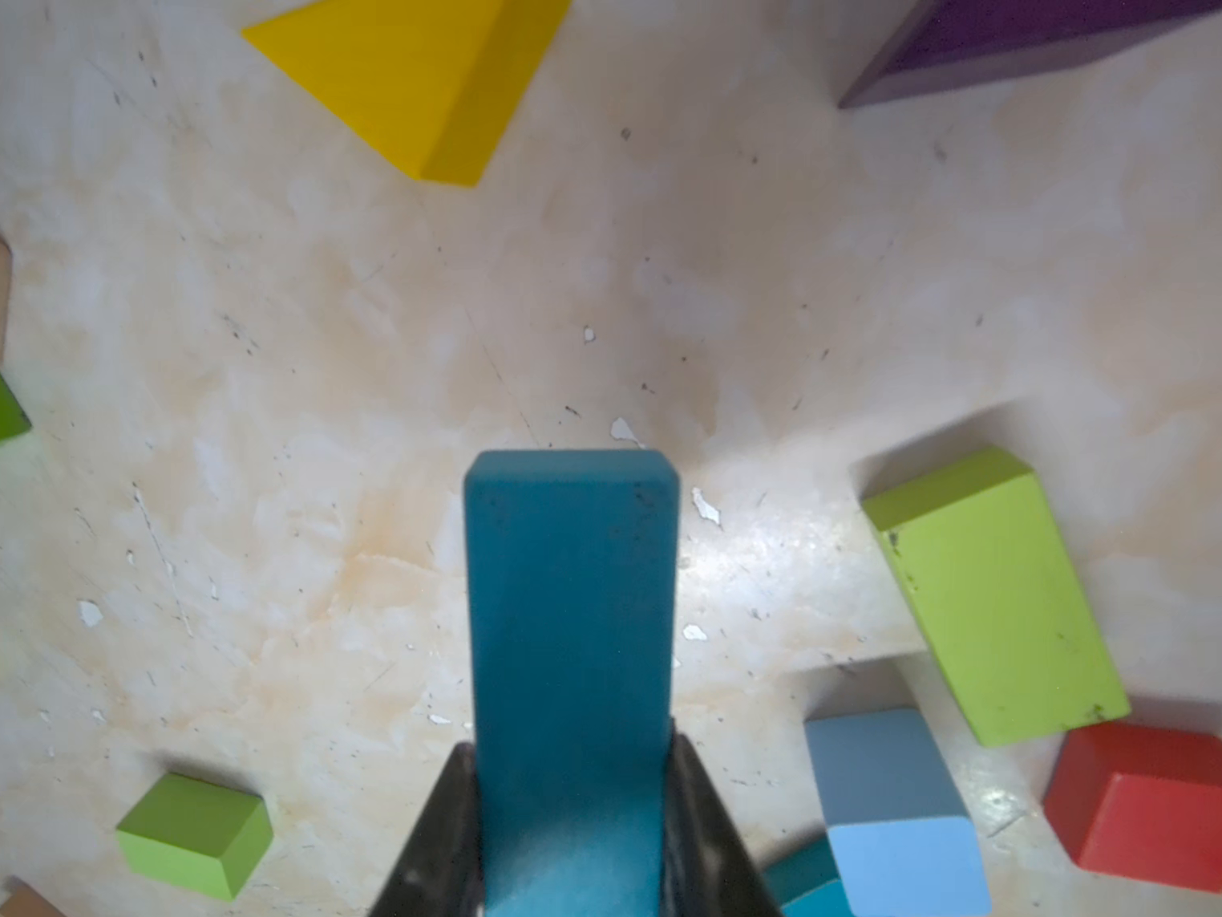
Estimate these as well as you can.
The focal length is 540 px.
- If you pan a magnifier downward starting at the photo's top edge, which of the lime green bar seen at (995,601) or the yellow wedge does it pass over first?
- The yellow wedge.
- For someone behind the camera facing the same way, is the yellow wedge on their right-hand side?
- No.
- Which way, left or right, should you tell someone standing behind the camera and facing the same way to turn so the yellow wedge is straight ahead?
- Left.
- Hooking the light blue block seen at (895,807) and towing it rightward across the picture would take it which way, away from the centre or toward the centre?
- Away from the centre.
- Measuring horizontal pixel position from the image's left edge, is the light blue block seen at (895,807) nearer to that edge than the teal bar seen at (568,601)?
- No.
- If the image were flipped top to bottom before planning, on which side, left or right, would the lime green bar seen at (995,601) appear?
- Right.
